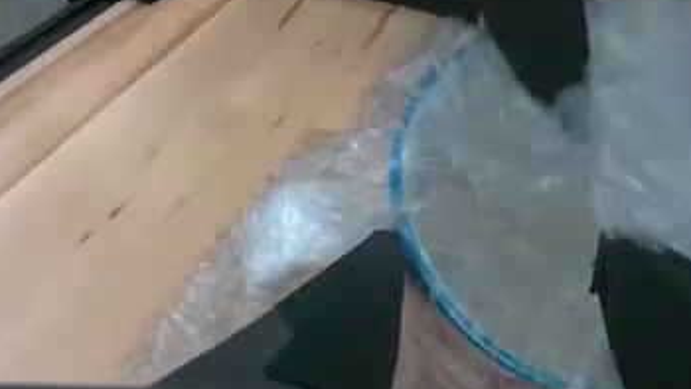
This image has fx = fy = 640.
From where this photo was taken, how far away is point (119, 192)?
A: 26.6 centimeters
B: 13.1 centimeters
A
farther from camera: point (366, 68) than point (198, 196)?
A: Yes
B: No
A
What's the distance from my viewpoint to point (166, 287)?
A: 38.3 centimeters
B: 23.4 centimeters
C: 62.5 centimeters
B
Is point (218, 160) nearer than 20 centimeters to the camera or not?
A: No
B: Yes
A
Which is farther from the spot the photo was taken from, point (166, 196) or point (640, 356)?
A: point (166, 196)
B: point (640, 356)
A
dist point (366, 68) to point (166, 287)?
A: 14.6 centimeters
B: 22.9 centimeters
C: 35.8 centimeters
A
